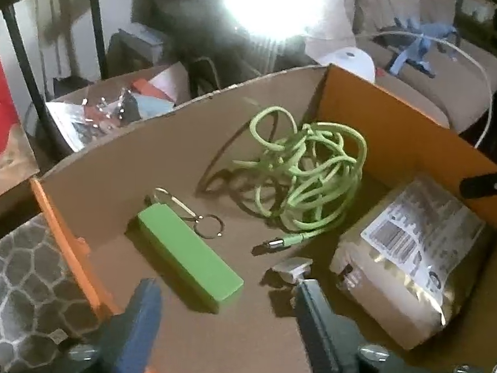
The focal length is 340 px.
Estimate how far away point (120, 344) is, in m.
0.08
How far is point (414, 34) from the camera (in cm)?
98.3
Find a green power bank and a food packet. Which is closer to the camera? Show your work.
Green power bank: pixel (179, 246), depth ≈ 24.3 cm
Food packet: pixel (410, 260), depth ≈ 20.2 cm
Depths: 20.2 < 24.3
Answer: food packet
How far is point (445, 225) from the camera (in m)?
0.24
